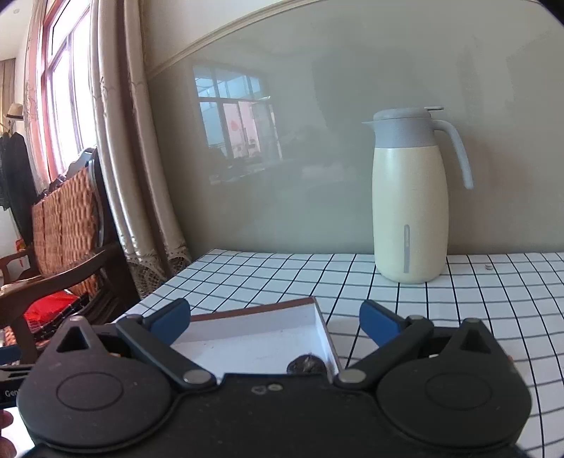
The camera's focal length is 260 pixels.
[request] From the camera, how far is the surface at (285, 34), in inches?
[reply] 16.4
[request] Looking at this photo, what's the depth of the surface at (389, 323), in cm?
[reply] 9.7
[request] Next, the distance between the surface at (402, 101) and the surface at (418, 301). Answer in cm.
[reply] 33.8
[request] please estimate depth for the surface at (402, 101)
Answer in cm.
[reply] 38.1
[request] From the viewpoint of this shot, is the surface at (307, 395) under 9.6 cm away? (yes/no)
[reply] Yes.
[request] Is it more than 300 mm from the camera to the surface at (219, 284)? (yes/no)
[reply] Yes.
